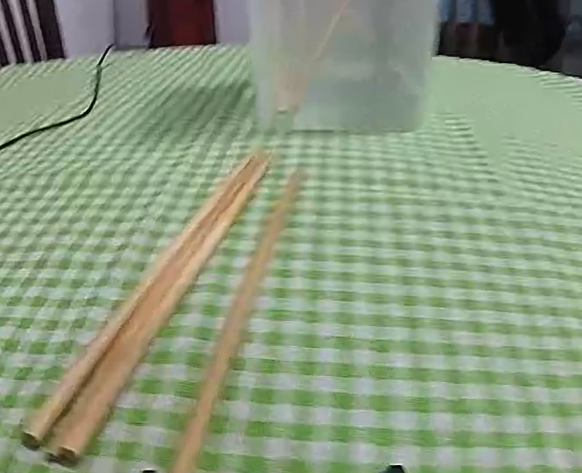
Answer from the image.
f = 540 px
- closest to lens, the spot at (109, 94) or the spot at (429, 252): the spot at (429, 252)
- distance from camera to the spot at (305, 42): 37 centimetres
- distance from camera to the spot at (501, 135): 42 centimetres
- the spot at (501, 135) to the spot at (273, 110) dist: 18 centimetres
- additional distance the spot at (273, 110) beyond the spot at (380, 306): 18 centimetres
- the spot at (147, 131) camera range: 41 centimetres
